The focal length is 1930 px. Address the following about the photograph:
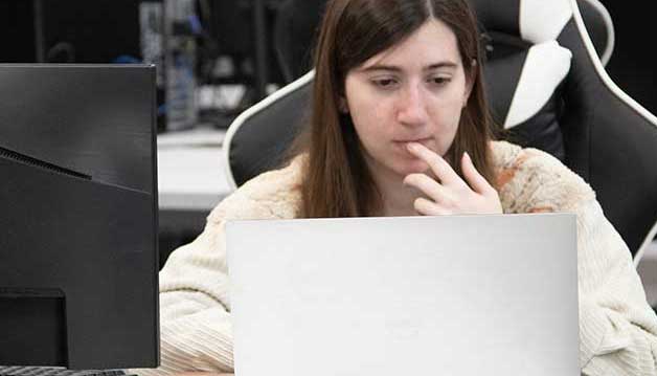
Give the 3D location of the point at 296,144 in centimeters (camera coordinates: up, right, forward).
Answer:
(6, -4, 267)

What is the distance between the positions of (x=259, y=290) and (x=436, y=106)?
60cm

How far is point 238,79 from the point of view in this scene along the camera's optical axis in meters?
5.48

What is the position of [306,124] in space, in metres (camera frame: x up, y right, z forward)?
(0.09, -0.03, 2.76)

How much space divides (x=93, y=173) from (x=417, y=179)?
415 mm

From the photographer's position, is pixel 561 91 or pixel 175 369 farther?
pixel 561 91

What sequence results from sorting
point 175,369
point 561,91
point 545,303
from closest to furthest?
point 545,303 < point 175,369 < point 561,91

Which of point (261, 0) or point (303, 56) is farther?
point (261, 0)

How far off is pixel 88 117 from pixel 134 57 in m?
2.86

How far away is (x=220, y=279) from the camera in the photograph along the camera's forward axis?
2441 mm

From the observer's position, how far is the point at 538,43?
9.35ft

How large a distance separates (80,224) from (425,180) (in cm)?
44

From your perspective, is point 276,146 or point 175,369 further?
point 276,146

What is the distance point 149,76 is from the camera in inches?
80.1

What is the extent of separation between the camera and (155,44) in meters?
4.94

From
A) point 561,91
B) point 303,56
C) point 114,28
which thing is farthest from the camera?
point 114,28

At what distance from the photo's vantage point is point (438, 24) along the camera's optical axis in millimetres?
2443

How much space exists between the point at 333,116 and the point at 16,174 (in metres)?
0.57

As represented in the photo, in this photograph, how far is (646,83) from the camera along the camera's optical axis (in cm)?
395

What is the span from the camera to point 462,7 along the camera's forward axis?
2.50 meters

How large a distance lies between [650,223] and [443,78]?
0.49 m

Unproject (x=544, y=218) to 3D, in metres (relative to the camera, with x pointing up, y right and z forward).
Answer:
(-0.03, 0.21, 1.86)

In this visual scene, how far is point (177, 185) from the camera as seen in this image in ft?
12.6
